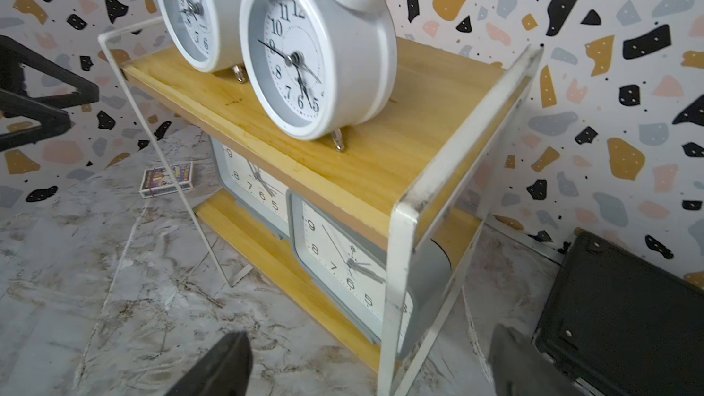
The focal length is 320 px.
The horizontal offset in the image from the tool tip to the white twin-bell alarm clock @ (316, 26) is 1.0 inches left.
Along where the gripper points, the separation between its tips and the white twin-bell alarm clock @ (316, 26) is 3.4 inches.
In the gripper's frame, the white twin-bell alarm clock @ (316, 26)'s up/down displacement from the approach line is 3.0 inches up.
